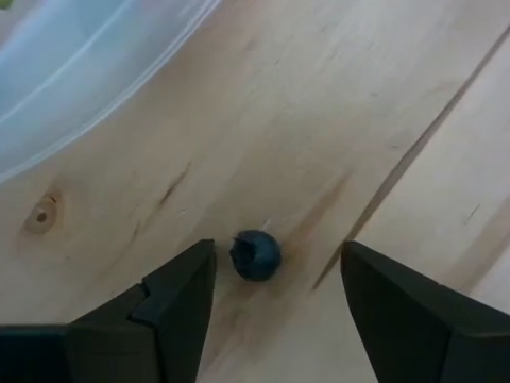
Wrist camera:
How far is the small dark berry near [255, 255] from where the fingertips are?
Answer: 0.008 metres.
